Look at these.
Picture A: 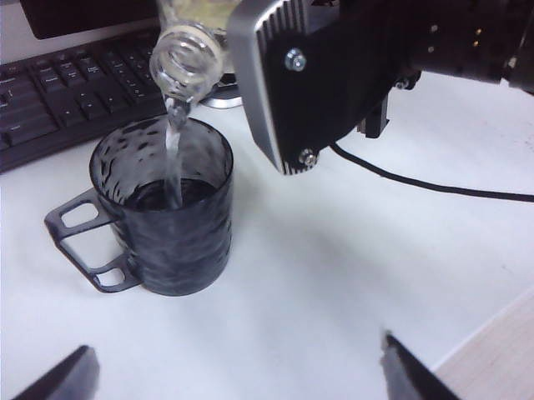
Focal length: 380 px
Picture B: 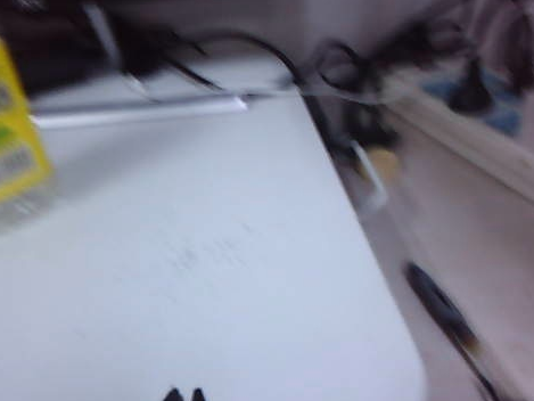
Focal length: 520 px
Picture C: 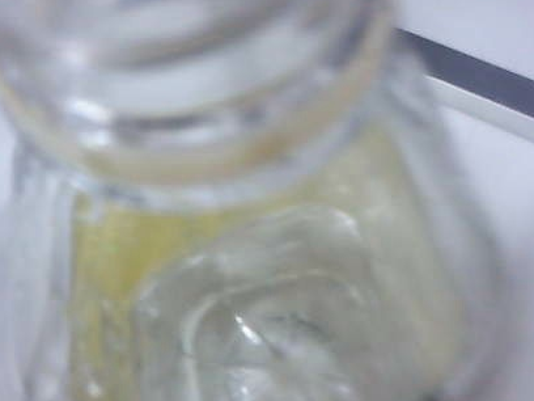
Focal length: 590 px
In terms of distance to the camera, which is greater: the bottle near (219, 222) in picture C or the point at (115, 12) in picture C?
That would be the point at (115, 12) in picture C.

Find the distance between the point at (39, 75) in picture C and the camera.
Close to 24 cm.

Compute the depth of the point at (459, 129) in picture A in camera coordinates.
About 41 cm.

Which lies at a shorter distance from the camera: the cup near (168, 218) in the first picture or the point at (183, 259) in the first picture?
Going with the cup near (168, 218) in the first picture.

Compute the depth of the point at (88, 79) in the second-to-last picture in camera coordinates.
Close to 51 cm.

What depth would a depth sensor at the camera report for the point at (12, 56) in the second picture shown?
49 cm from the camera.

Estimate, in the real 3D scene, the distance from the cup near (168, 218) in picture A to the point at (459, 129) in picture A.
About 34 cm, straight-line.

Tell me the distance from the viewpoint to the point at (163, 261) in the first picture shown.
The point at (163, 261) in the first picture shown sits about 23 cm away.

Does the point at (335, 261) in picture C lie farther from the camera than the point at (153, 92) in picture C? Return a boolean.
false

